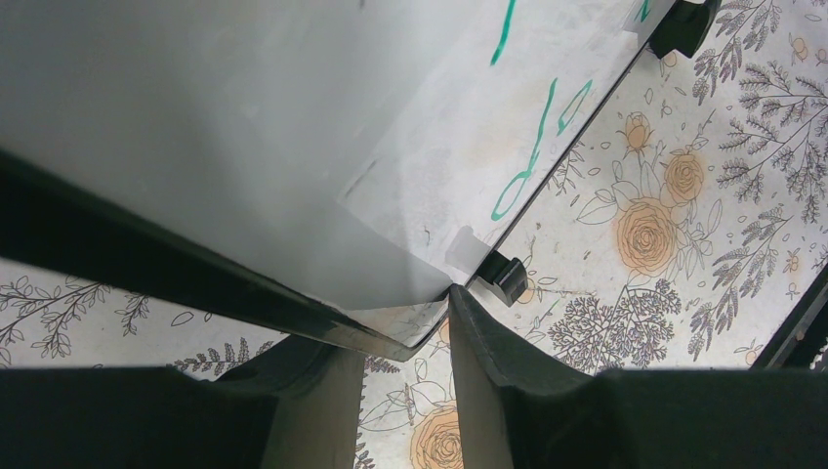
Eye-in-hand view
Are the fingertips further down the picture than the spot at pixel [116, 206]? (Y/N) Y
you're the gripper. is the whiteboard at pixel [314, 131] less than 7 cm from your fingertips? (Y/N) N
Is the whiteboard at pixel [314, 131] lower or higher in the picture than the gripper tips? higher
